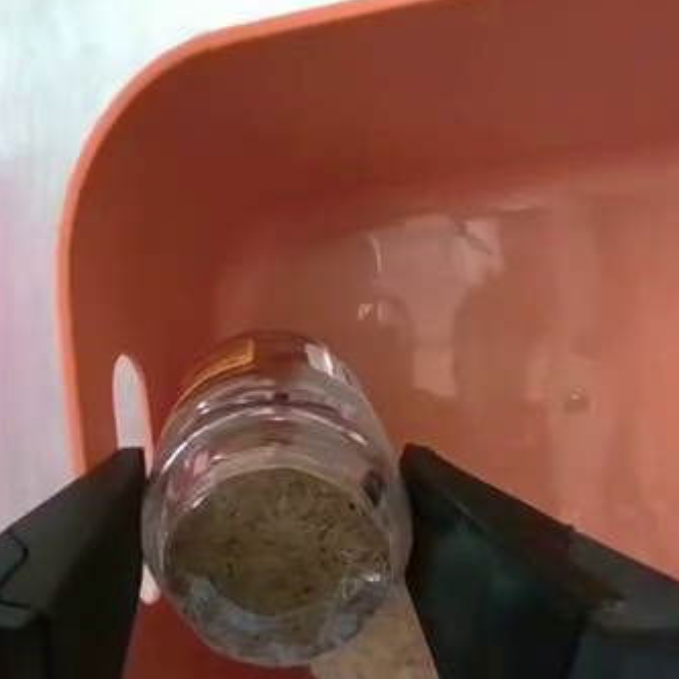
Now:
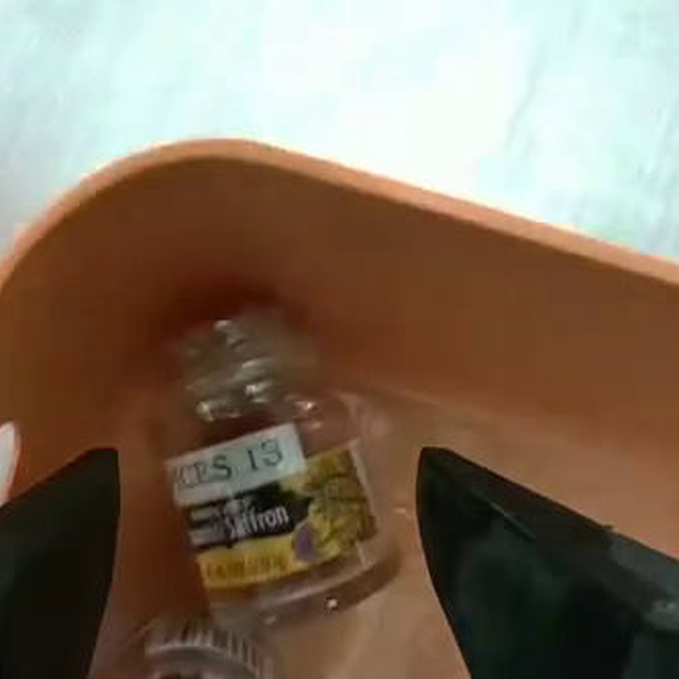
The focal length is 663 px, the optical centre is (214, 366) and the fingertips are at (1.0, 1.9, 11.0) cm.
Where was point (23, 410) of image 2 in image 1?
[129, 339]
